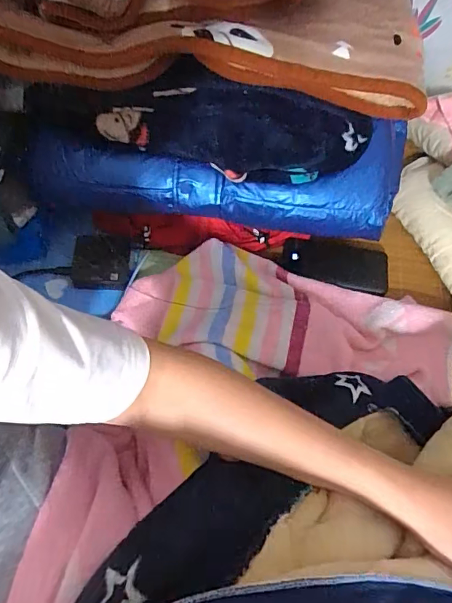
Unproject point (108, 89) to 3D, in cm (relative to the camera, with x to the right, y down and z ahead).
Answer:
(-12.6, -22.8, 46.5)

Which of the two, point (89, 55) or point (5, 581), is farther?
point (89, 55)

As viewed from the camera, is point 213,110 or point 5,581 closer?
point 5,581

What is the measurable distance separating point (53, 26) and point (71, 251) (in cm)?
32.4

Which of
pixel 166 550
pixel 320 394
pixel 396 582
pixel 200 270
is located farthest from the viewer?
pixel 200 270

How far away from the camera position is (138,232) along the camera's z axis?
0.666m

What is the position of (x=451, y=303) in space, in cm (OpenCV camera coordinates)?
(33.4, 0.1, 66.4)

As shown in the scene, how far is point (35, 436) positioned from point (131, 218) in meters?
0.327

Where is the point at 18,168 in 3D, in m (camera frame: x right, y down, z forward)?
(-0.272, -0.176, 0.583)

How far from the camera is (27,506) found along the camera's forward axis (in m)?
0.389

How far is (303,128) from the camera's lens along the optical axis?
18.69 inches

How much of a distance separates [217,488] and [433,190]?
0.585 meters

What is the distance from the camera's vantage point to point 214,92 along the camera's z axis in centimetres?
46.0

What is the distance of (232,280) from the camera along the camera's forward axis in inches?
24.82

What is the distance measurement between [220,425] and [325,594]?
0.401 feet

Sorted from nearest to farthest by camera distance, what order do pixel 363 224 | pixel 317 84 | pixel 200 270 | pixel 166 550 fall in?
1. pixel 166 550
2. pixel 317 84
3. pixel 363 224
4. pixel 200 270

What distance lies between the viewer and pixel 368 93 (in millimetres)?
425

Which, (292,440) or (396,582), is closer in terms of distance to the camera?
(396,582)

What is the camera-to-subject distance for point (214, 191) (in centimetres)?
54.2

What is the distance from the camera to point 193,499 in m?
0.368

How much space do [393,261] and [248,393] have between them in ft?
1.389

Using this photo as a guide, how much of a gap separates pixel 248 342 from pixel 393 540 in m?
0.258

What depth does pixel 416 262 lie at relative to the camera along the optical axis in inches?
27.56
